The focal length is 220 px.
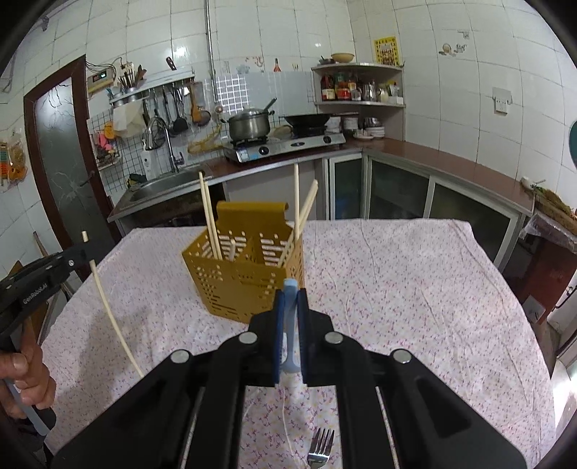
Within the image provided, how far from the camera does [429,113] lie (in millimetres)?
1228

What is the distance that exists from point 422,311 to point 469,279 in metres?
0.144

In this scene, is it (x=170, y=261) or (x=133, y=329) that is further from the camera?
(x=170, y=261)

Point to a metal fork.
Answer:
(320, 447)

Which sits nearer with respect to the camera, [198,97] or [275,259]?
[275,259]

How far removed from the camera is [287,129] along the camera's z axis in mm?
1541

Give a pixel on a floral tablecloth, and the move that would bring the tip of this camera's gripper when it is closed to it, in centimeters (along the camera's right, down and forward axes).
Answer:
(415,289), offset (22.1, 5.5, 21.0)

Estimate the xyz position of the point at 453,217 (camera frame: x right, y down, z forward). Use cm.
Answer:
(85.4, -10.4, 91.9)

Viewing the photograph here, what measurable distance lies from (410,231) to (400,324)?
274mm

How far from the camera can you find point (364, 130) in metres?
1.666

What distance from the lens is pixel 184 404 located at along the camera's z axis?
0.146ft

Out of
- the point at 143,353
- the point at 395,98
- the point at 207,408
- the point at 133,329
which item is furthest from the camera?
the point at 395,98

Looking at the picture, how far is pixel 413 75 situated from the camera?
116.4 centimetres

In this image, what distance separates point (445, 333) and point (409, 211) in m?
1.124

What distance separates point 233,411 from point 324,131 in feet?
4.960

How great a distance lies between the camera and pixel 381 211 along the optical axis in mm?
1435

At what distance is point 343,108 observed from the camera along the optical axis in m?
1.636

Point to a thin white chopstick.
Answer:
(111,318)

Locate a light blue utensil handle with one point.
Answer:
(289, 332)

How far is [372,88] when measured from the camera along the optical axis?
1.343m

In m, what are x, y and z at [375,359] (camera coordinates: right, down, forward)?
(0.030, 0.043, 0.065)
